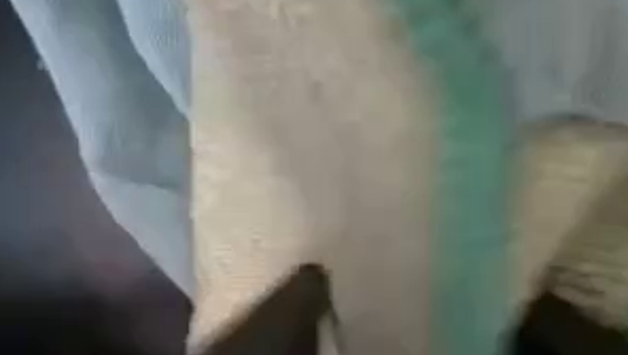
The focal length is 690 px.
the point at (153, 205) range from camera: 0.13 m.
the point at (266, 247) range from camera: 0.11 m.
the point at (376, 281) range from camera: 0.09 m.
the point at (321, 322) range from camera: 0.10 m.
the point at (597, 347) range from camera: 0.07 m.
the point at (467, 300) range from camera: 0.09 m.
